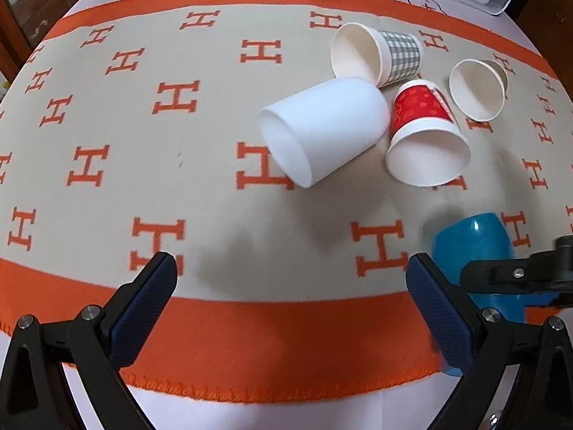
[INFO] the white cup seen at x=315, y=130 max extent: 101 millimeters.
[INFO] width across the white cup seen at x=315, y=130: 61 millimeters.
